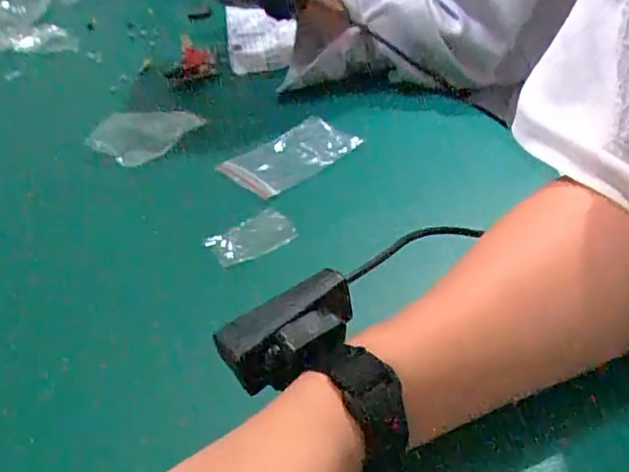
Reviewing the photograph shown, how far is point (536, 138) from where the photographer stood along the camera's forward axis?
34.3cm

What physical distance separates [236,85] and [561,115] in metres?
0.429

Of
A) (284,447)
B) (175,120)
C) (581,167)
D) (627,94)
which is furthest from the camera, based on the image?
(175,120)

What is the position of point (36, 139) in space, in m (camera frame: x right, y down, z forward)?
(-0.368, -0.128, 0.743)

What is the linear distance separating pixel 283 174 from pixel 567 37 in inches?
9.48

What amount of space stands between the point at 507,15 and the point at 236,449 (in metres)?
0.506

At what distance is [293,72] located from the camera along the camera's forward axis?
636 mm

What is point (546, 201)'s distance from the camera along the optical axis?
0.323 metres

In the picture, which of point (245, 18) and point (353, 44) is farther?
point (245, 18)

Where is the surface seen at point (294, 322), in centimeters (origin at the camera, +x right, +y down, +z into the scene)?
(-0.9, 4.1, 26.5)

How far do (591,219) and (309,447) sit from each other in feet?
0.643

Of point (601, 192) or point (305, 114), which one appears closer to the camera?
point (601, 192)

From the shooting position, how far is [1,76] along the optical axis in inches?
26.12

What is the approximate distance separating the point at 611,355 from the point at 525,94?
171 mm

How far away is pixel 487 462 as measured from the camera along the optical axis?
0.276 m

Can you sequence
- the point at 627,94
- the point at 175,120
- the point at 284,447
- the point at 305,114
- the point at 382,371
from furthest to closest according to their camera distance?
1. the point at 305,114
2. the point at 175,120
3. the point at 627,94
4. the point at 382,371
5. the point at 284,447

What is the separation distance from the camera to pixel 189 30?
31.96 inches

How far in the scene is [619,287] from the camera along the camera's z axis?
0.302 m

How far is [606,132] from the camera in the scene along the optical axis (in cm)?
31.3

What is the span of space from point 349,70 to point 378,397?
0.482 m

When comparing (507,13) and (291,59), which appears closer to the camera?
(507,13)

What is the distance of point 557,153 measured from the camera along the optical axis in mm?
330

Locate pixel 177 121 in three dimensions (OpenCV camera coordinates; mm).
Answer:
(-133, -111, 545)
